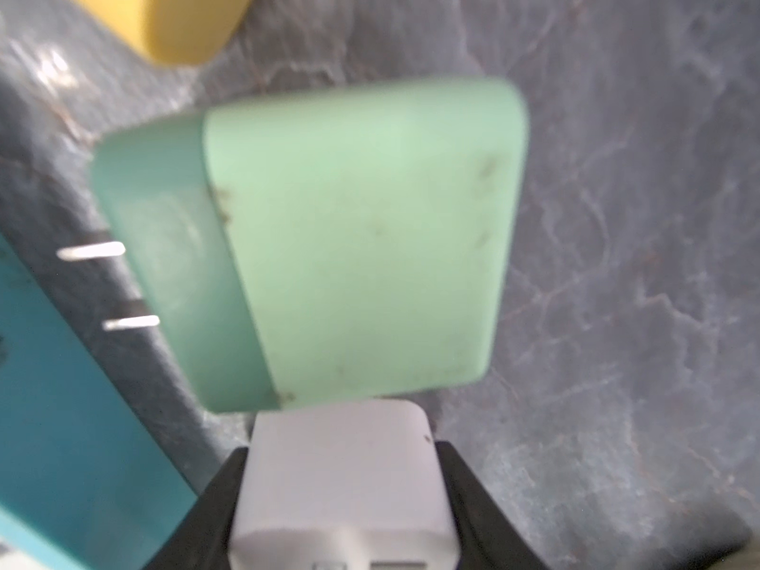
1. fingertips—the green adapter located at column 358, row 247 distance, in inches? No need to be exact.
Around 3 inches to the green adapter located at column 358, row 247.
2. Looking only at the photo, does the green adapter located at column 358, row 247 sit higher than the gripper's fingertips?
Yes.
